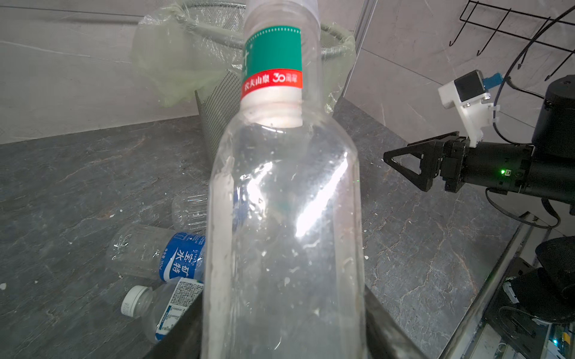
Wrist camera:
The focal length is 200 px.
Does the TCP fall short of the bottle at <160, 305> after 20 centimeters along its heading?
No
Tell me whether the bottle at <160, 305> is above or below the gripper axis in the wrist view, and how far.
Down by 14.3 centimeters
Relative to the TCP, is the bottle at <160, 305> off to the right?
No
